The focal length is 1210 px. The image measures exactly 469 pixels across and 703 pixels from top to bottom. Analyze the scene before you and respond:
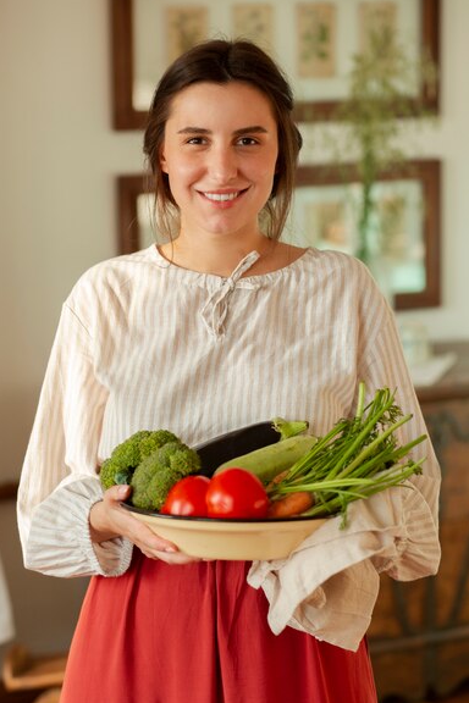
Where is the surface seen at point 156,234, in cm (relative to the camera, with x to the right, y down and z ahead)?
(-12, -19, 195)

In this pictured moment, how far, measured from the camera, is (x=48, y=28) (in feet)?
10.2

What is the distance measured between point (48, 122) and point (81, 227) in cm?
29

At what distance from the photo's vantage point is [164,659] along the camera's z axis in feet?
5.24

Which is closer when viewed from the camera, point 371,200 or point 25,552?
point 25,552

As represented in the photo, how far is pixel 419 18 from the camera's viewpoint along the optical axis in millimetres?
3599

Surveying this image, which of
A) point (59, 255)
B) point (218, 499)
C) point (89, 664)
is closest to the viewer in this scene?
point (218, 499)

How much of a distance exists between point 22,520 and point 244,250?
19.6 inches

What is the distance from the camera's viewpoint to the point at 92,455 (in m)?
1.71

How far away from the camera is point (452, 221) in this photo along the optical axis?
12.3 feet

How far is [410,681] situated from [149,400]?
208 centimetres

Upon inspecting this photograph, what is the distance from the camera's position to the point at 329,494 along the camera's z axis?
1454mm

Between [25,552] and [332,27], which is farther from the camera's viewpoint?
[332,27]

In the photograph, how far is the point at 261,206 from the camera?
66.2 inches

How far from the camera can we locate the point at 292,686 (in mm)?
1586

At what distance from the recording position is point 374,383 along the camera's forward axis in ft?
5.57

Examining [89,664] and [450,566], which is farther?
[450,566]

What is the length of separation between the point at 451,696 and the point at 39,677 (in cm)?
128

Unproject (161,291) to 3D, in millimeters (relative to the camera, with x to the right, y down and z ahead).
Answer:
(-103, -86, 1725)

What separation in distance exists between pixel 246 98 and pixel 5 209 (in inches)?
64.1

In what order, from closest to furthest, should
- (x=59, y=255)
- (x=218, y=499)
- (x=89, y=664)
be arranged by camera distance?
(x=218, y=499) < (x=89, y=664) < (x=59, y=255)

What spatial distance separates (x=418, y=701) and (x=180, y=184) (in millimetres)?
2348

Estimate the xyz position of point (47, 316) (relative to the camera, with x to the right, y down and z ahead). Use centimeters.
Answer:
(-50, -9, 323)
